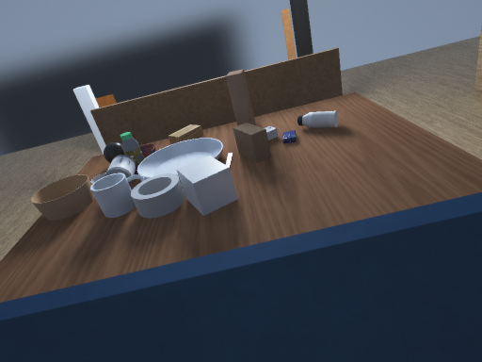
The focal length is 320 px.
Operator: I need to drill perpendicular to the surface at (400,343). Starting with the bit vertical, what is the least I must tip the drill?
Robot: 90°
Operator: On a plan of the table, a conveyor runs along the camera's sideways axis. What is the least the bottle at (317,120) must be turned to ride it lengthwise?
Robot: 30°
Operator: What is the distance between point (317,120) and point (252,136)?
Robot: 8.8 in
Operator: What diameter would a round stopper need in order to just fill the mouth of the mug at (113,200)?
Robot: 2.7 in
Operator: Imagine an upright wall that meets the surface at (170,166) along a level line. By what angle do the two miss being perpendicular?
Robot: 0°
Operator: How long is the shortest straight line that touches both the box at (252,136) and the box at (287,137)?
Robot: 2.6 in
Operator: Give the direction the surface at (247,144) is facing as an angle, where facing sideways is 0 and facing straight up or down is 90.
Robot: 0°
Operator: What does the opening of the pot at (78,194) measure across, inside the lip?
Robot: 5.3 in
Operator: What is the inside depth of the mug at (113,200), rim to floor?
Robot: 2.8 in
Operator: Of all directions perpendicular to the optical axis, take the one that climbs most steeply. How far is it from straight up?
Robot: 27°
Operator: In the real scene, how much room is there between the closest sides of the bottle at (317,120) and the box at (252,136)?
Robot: 6.0 in
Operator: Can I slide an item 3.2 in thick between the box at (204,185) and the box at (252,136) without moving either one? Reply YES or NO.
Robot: YES
